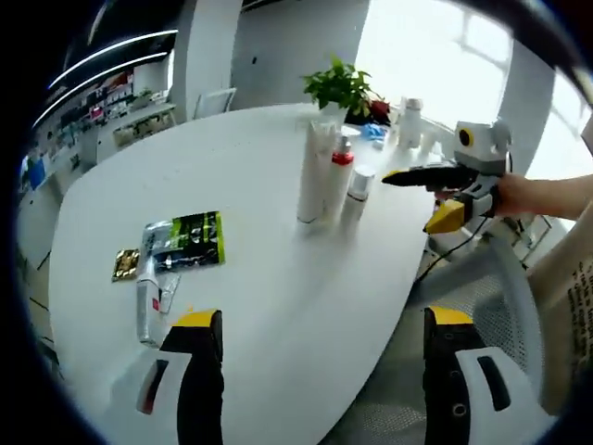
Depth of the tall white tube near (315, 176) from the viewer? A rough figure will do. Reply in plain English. About 25 centimetres.
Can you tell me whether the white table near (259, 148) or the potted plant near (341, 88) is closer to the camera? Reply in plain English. Pretty sure it's the white table.
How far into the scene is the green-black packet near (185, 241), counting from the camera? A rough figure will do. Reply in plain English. Looks like 26 centimetres.
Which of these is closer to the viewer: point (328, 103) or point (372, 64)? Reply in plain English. Point (328, 103) is closer.
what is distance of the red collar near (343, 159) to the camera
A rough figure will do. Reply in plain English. It's roughly 26 centimetres from the lens.
